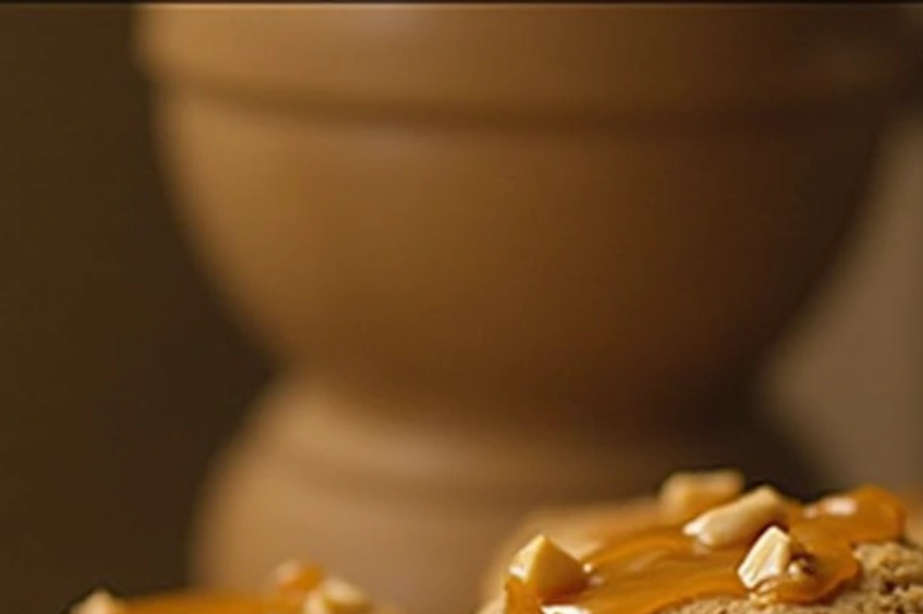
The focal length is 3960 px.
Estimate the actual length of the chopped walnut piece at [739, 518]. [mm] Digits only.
13

